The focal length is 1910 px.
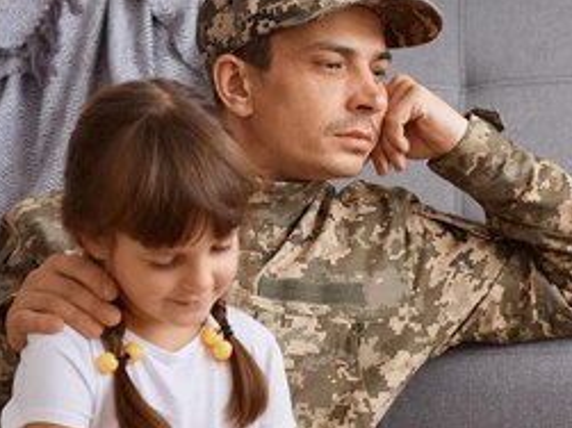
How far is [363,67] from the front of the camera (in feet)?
6.88

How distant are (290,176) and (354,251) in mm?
119

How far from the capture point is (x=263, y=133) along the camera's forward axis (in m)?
2.12

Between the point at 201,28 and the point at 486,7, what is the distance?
894 millimetres

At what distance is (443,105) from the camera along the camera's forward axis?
7.03ft

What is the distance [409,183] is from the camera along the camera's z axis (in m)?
2.88

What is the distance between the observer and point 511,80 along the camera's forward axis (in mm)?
2932

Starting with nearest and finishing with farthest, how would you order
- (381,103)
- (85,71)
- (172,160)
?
(172,160) < (381,103) < (85,71)

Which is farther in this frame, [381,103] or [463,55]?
[463,55]

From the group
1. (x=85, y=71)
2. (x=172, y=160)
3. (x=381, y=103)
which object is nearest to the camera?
(x=172, y=160)

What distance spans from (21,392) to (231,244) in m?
0.23

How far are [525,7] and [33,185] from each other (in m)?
0.80

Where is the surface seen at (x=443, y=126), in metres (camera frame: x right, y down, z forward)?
(0.17, -0.10, 2.13)

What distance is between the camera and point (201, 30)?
2205 mm

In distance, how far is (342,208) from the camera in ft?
7.29

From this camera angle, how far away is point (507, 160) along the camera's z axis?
85.1 inches

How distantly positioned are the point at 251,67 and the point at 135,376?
0.52 m

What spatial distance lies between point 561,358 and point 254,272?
380mm

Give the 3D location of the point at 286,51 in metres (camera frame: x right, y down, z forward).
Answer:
(0.00, -0.18, 2.09)

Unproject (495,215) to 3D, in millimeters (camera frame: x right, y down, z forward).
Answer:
(241, 1, 2222)

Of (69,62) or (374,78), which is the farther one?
(69,62)

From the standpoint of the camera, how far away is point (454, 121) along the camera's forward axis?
2.14 m

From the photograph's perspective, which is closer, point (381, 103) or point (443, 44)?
point (381, 103)
